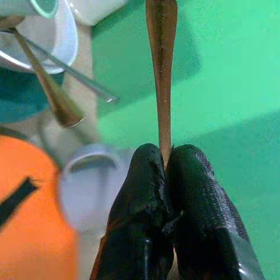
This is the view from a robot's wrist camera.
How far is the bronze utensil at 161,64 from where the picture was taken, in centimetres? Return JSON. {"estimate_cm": 9.2}
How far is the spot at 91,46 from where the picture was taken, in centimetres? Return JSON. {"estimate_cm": 40.2}
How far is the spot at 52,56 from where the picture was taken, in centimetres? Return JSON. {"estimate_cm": 21.4}
